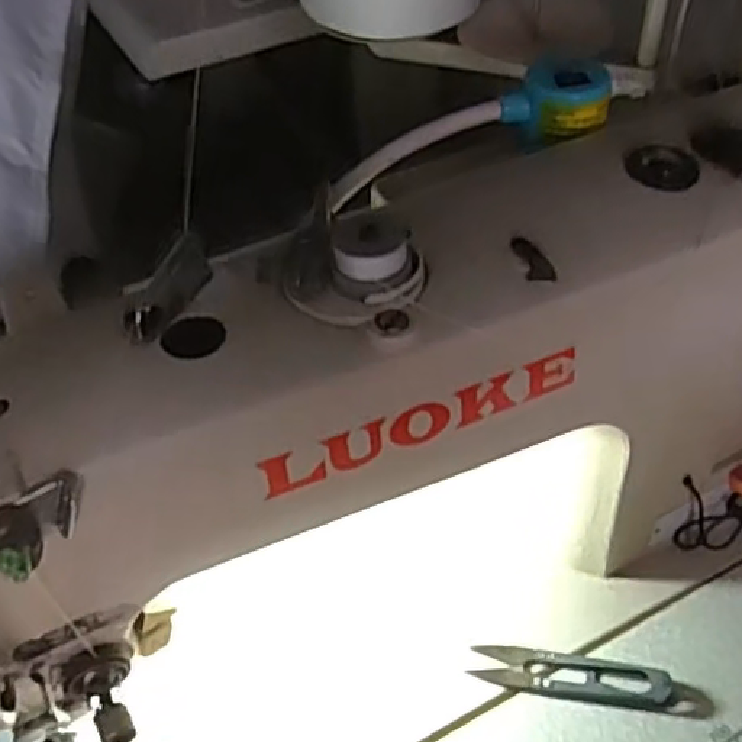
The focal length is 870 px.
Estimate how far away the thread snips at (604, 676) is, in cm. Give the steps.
Opposite edges: (467, 670), (713, 707)
Actual span ≈ 12.7 cm
Span in the image = √((713 - 467)² + (707 - 670)²) = 249 px
Distance from the camera = focal length × actual span / span in the image = 870 × 12.7 / 249 = 44.4 cm
